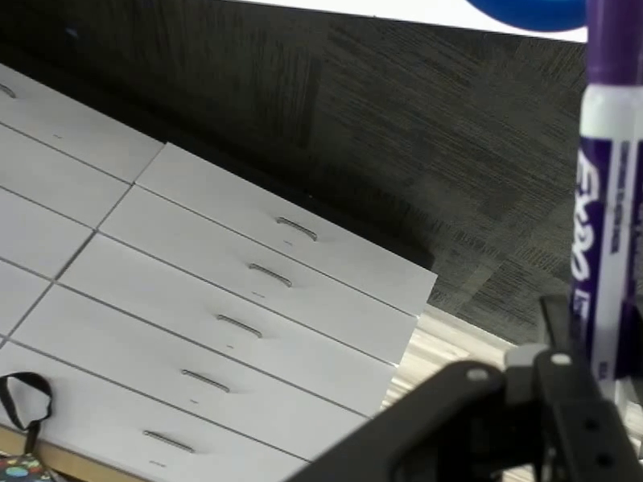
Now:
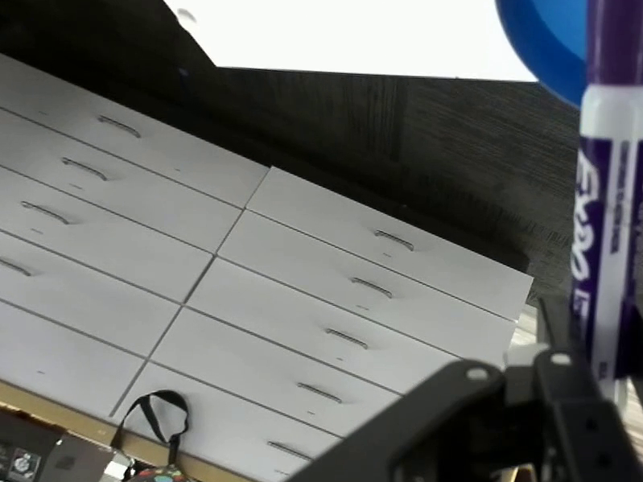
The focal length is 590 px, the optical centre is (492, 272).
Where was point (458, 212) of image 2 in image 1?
[365, 205]
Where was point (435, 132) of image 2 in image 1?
[347, 121]
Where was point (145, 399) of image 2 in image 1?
[1, 381]
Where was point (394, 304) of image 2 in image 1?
[293, 293]
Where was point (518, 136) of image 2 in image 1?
[430, 131]
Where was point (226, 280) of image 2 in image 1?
[107, 258]
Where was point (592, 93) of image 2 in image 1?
moved
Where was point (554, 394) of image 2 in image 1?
on the gripper
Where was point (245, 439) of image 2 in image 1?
[117, 428]
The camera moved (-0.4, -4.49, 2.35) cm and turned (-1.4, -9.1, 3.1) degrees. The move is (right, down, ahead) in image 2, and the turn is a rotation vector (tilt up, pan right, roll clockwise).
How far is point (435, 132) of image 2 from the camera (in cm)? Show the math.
Match in image 1: (347, 121)
Lens distortion: small
With the camera's turn undone = (347, 121) rotated by (1.4, 9.1, -3.1) degrees = (435, 115)
Shift in y = 115 - 132 = -17 px
Pixels from centre = 115 - 272 = -157 px
Depth = (focal length × move down - pixels from centre × move ahead) / shift = (590 × (-4.49) - (-157) × 2.35) / (-17) = (-2649.1 - (-368.95)) / (-17) = -2280.15 / (-17) = 134.1 cm
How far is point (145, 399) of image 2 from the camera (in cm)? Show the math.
Match in image 1: (1, 381)
Lens distortion: small
With the camera's turn undone = (1, 381) rotated by (1.4, 9.1, -3.1) degrees = (149, 377)
Shift in y = 377 - 399 = -22 px
Pixels from centre = 377 - 272 = 105 px
Depth = (focal length × move down - pixels from centre × move ahead) / shift = (590 × (-4.49) - 105 × 2.35) / (-22) = (-2649.1 - 246.75) / (-22) = -2895.85 / (-22) = 131.6 cm
